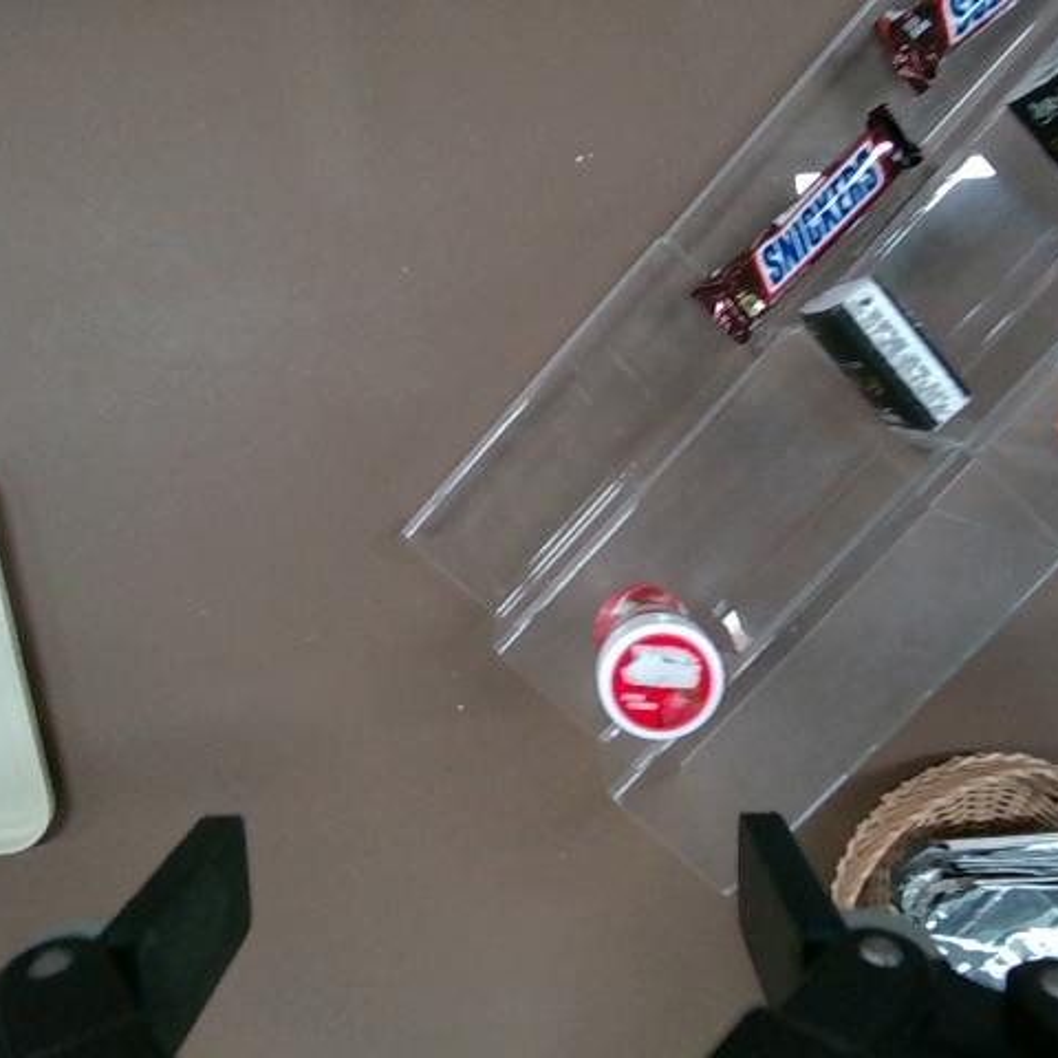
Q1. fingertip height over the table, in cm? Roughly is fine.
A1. 38

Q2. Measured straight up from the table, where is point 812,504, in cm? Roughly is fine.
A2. 5

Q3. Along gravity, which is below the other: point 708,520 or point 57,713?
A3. point 57,713

